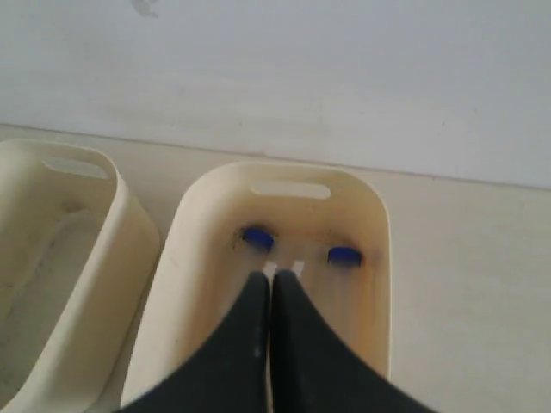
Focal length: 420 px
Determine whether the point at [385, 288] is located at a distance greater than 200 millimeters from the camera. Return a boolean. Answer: true
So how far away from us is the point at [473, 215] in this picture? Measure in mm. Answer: about 476 millimeters
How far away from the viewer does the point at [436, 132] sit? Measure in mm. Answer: about 439 millimeters
